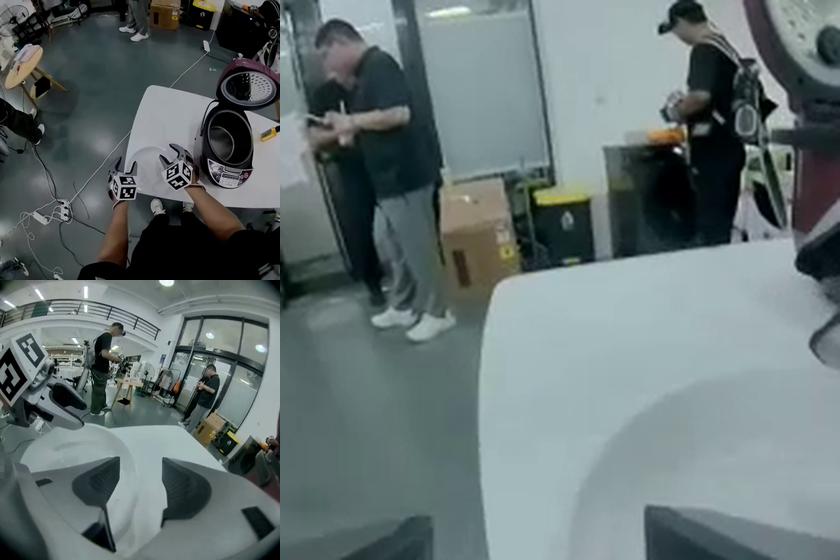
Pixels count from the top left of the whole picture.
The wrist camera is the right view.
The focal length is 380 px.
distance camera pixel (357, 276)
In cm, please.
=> About 299.7 centimeters
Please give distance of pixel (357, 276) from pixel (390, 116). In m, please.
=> About 1.928 meters
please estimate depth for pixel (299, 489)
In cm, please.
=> About 110.5 centimeters
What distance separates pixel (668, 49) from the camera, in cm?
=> About 283.3 centimeters
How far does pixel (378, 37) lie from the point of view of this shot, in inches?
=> About 101.5 inches
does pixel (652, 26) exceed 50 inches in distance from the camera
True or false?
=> True
